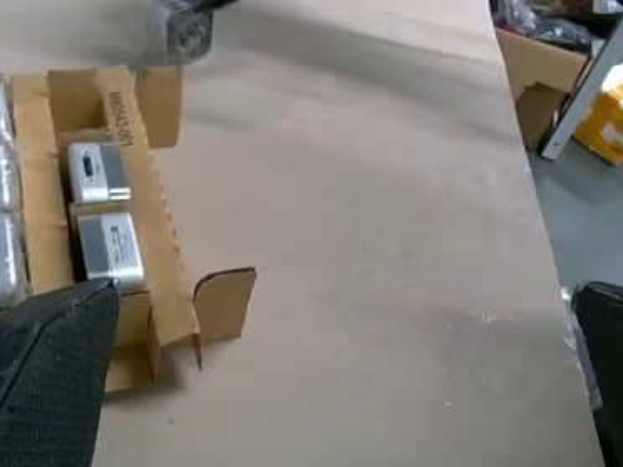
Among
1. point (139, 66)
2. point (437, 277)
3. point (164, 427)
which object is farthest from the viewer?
point (139, 66)

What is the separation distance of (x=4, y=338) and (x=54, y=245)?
198mm

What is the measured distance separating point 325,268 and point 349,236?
0.091 ft

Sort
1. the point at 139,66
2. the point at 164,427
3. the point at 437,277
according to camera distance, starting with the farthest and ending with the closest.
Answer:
the point at 139,66
the point at 437,277
the point at 164,427

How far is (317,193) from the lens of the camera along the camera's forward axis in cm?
38.3

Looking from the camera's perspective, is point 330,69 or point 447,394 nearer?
point 447,394

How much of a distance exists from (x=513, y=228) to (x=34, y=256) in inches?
10.35

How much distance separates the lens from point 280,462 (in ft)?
0.89

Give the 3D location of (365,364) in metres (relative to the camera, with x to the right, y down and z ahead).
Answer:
(0.025, 0.062, 0.311)

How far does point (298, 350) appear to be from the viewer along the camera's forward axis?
30.9 centimetres

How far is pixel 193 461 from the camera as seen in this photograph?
0.868ft

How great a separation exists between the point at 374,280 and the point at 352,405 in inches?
2.97

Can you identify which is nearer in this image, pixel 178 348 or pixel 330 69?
pixel 178 348

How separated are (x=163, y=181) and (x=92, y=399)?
29.2 cm

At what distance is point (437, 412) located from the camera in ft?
0.98

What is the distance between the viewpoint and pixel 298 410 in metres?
0.29

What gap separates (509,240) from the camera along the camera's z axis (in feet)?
1.25

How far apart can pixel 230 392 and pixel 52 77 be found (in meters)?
0.18

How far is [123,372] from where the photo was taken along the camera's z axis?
0.27m

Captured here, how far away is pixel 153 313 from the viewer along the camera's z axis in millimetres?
249

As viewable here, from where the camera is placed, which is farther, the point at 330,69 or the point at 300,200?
the point at 330,69

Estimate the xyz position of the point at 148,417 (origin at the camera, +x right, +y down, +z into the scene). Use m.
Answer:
(-0.069, 0.078, 0.275)

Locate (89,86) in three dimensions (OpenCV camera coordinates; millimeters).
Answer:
(-111, -74, 329)
